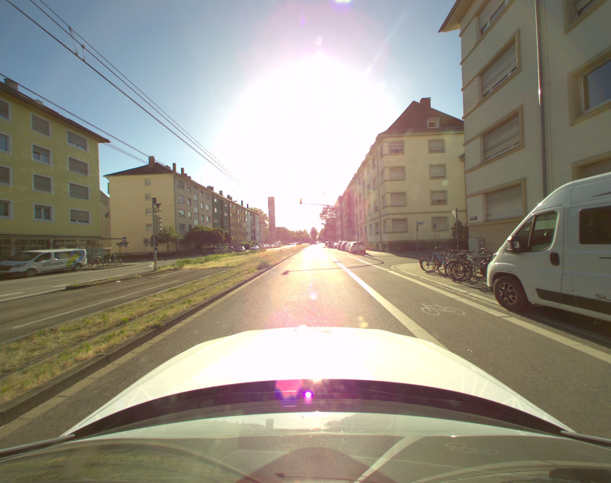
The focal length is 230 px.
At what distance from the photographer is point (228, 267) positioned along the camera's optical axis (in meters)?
15.3

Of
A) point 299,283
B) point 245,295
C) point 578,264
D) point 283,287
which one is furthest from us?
point 299,283

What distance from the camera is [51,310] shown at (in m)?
5.97

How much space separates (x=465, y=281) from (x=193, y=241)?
44.5m

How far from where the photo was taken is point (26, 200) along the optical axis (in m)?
20.8

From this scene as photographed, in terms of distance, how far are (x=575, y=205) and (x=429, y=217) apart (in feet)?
84.9

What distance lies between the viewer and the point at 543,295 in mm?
4115

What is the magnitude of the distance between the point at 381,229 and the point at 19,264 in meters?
33.6

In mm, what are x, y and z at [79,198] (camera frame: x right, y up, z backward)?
(-25924, 4573, -25763)

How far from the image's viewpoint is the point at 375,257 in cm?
2049

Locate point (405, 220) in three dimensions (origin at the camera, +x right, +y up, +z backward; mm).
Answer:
(11469, 2371, -27516)

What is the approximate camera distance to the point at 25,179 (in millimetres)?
20850

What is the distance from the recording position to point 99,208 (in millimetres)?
28003

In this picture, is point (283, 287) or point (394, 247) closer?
point (283, 287)

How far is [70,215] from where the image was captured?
24669 mm

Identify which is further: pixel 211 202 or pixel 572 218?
pixel 211 202

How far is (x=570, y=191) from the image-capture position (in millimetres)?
3669

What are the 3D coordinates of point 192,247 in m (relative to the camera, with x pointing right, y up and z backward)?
(-25.06, -1.62, -48.84)

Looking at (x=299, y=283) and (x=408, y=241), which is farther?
(x=408, y=241)

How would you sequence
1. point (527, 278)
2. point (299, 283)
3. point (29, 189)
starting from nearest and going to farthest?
1. point (527, 278)
2. point (299, 283)
3. point (29, 189)

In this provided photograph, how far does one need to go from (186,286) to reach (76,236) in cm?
2665

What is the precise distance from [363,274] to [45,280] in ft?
67.0

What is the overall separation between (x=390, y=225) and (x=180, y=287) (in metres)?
24.1
